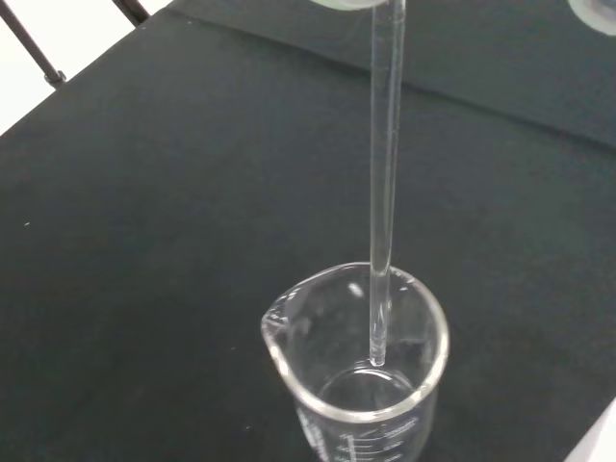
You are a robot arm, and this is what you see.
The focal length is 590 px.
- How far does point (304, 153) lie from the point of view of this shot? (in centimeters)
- 43.1 centimeters
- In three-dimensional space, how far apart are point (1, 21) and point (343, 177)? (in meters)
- 0.848 meters
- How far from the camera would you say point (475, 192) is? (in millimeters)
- 390 millimeters
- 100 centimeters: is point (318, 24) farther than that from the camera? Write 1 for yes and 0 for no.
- 0
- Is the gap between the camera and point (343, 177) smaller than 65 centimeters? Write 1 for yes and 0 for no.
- 1
